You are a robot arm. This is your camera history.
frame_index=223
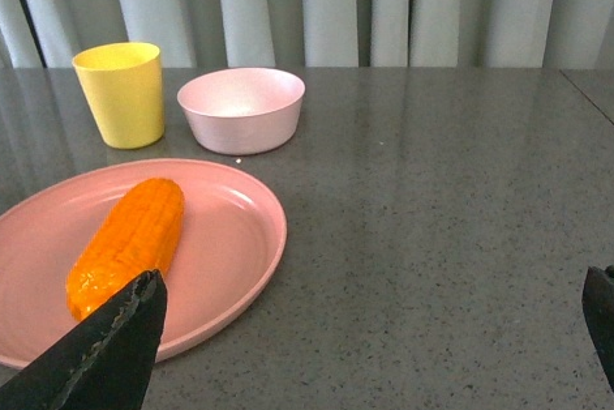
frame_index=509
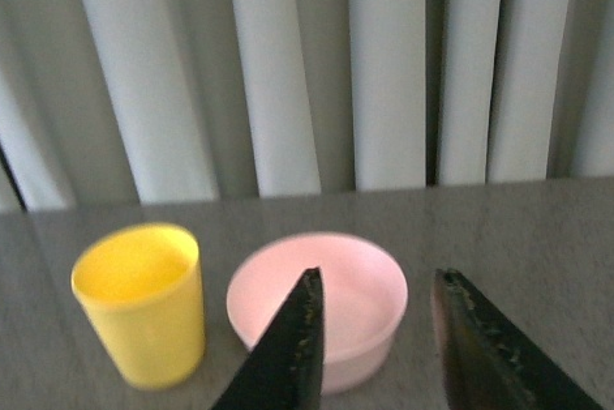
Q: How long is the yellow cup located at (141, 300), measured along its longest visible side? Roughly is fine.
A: It measures roughly 111mm.
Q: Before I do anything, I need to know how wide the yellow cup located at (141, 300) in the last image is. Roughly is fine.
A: The yellow cup located at (141, 300) in the last image: about 71mm.
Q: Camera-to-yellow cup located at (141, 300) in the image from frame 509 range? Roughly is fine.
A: The yellow cup located at (141, 300) in the image from frame 509 sits about 298mm away.
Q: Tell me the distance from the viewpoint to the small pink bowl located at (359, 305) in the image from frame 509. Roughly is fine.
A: 395mm or so.
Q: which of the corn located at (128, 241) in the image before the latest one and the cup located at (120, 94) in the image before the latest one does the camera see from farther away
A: The cup is the farther one.
